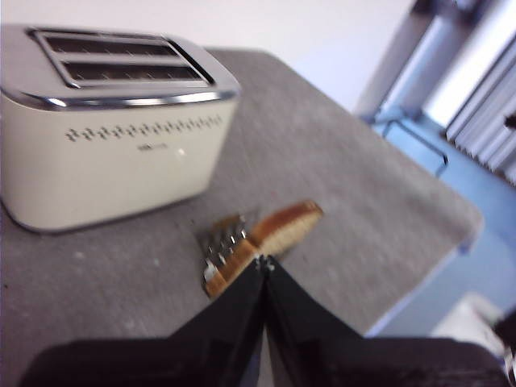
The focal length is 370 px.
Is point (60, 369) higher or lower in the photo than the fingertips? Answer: lower
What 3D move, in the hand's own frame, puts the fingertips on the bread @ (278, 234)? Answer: right 0.6 in, down 3.5 in and forward 7.9 in
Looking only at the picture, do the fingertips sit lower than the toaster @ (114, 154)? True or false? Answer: true
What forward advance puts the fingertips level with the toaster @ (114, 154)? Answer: about 9.4 in
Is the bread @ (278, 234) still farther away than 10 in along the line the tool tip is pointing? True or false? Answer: false
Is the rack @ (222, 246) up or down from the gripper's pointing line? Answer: down
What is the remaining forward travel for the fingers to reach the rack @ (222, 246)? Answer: about 12.3 in
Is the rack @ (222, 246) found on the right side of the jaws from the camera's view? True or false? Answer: false
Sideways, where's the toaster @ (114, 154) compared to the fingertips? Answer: left 5.8 in
